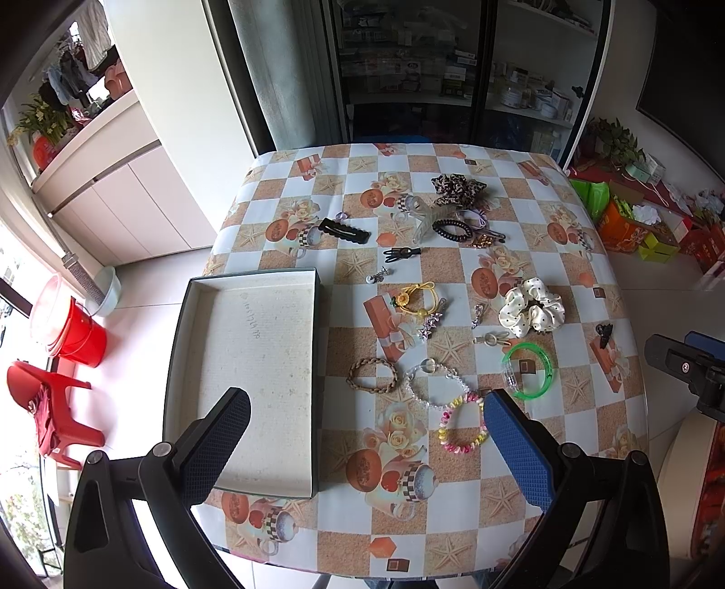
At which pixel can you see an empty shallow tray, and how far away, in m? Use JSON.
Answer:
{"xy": [254, 345], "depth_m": 0.355}

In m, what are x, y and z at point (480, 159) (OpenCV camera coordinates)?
(0.254, -0.334, 0.519)

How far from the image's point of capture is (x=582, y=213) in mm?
425

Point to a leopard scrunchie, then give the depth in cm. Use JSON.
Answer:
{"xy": [458, 187], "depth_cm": 42.3}

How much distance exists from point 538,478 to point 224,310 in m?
0.418

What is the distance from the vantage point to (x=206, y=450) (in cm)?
7.3

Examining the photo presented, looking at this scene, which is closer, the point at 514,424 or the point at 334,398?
the point at 514,424

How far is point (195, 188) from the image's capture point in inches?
26.21

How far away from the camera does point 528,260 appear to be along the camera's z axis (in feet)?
1.287

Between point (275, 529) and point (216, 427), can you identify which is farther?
point (275, 529)

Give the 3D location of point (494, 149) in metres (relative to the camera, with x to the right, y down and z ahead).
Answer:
(0.306, -0.382, 0.537)

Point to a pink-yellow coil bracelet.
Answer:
(462, 431)

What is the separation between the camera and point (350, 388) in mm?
330

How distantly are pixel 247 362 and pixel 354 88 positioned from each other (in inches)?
36.75

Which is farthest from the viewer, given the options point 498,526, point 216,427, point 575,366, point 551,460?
point 575,366

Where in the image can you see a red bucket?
(75, 333)

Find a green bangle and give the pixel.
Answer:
(528, 372)

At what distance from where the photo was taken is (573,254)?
38.5cm

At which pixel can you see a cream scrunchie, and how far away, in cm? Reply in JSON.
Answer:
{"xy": [531, 306], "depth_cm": 33.4}

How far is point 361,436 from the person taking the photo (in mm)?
303

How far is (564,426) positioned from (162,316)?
4.722ft

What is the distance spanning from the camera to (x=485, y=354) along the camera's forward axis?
0.335 meters

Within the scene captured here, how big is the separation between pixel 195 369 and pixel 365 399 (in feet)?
0.800
